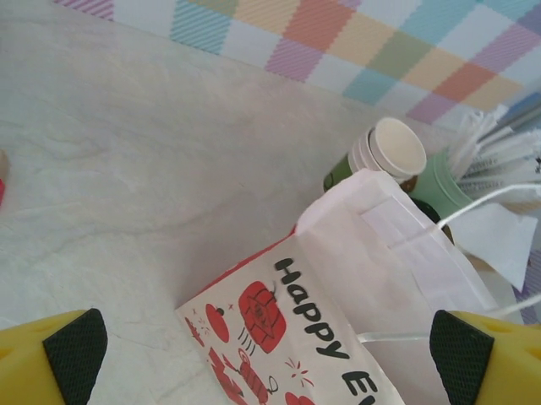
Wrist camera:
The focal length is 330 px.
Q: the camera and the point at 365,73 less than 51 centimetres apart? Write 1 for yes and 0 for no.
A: 0
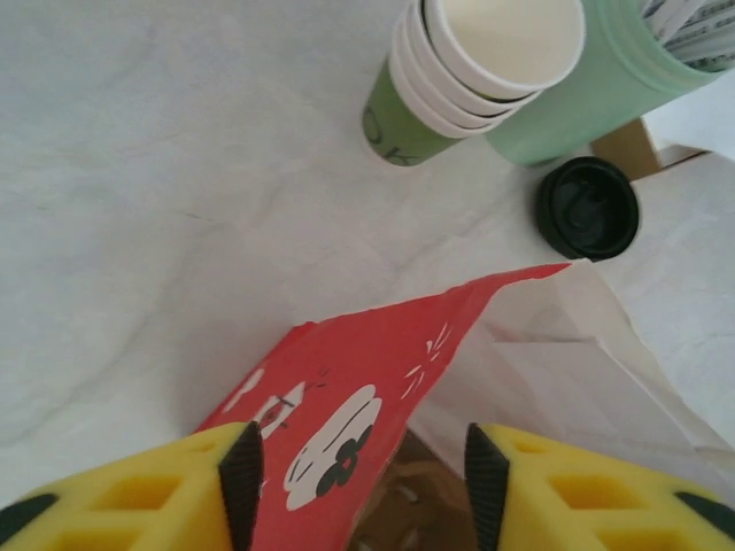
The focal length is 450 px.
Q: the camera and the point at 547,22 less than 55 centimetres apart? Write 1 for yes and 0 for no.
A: 1
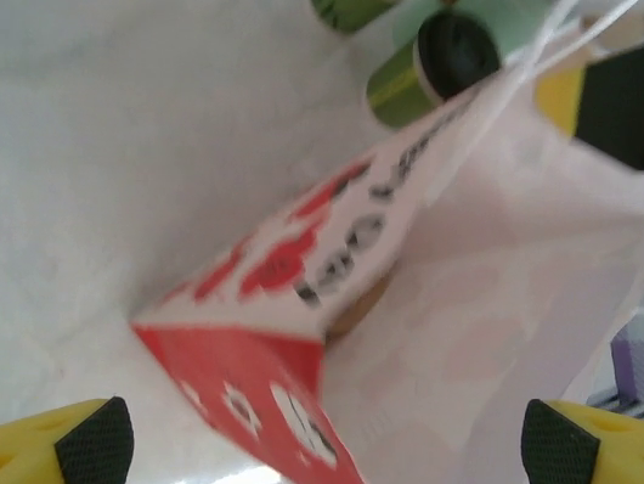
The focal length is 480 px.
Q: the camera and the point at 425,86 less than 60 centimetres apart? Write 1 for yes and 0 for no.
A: 1
